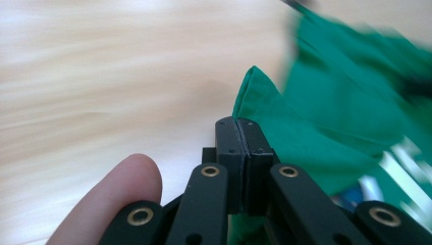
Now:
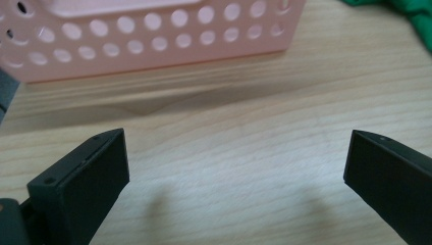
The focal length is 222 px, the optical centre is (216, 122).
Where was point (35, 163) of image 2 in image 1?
out of view
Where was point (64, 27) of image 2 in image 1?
out of view
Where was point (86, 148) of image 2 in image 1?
on the gripper
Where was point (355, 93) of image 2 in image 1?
out of view
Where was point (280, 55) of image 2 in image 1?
out of view
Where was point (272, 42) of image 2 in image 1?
out of view
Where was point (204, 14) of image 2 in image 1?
out of view
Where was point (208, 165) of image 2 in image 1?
out of view
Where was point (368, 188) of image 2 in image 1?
on the gripper
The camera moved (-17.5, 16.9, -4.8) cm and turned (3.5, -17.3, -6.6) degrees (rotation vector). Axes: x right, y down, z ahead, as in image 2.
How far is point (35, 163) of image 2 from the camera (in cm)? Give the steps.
In image 1: out of view, so can't triangulate
Estimated depth ≈ 12.4 cm
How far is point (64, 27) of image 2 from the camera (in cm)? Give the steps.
In image 1: out of view, so can't triangulate
Estimated depth ≈ 12.2 cm
